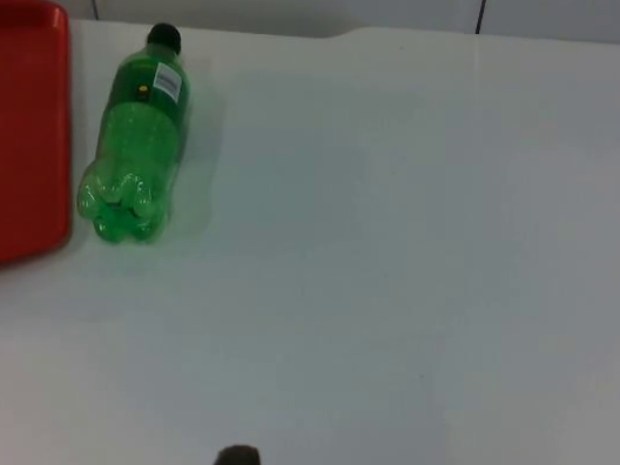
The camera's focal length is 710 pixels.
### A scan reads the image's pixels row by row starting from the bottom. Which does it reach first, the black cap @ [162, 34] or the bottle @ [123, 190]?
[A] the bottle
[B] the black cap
A

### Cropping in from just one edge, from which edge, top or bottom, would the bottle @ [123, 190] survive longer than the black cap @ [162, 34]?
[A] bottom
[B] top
B

